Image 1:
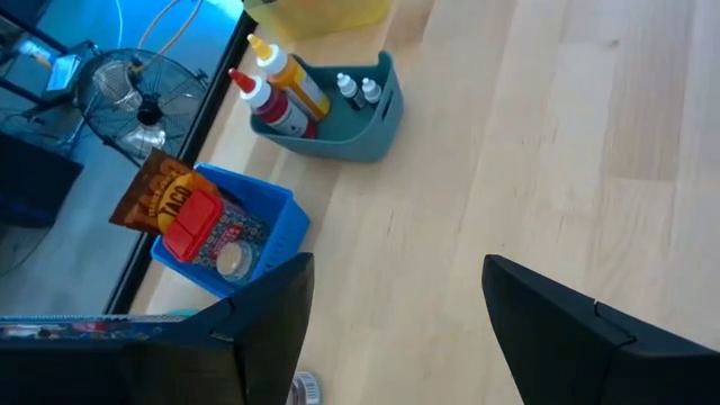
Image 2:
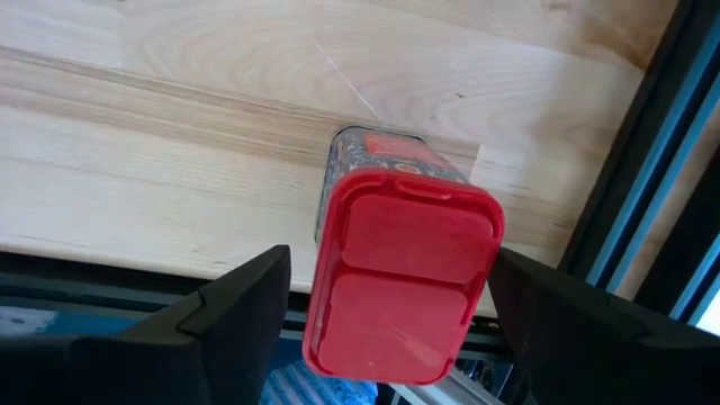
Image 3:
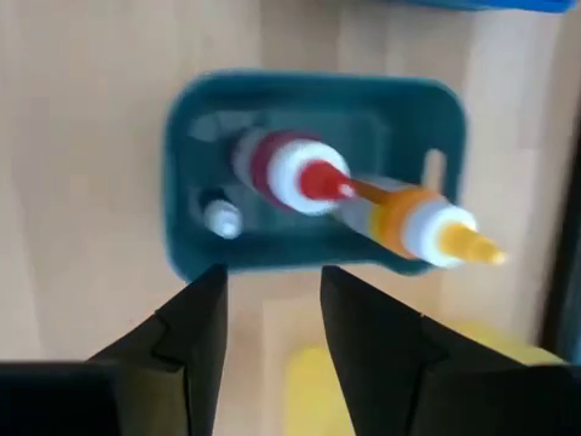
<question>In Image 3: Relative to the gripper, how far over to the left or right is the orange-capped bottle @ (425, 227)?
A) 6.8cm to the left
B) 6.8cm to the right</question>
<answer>B) 6.8cm to the right</answer>
